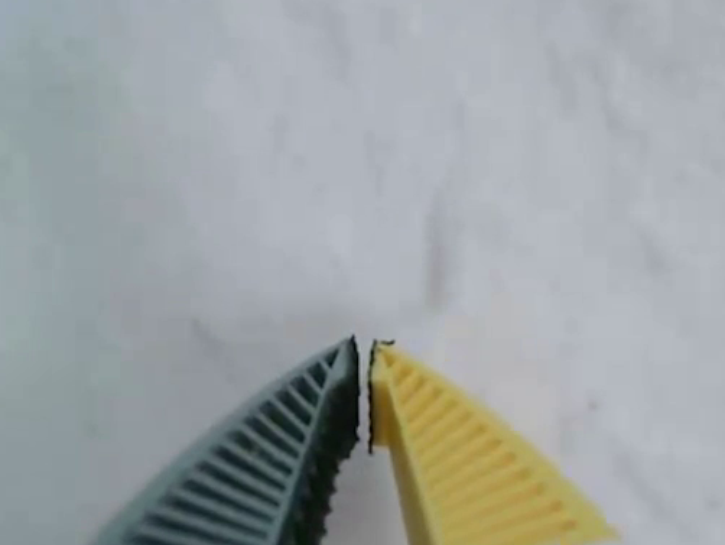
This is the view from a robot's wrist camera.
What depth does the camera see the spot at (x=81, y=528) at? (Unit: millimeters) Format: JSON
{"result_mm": 162}

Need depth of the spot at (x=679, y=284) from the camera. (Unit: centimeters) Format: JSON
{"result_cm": 13.4}

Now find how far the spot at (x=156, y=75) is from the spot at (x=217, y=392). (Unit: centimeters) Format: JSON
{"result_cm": 8.0}

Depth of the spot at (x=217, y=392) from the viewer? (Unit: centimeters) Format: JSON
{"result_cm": 15.7}

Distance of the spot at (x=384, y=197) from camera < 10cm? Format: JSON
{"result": false}

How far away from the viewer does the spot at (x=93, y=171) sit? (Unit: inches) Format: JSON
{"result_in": 6.6}

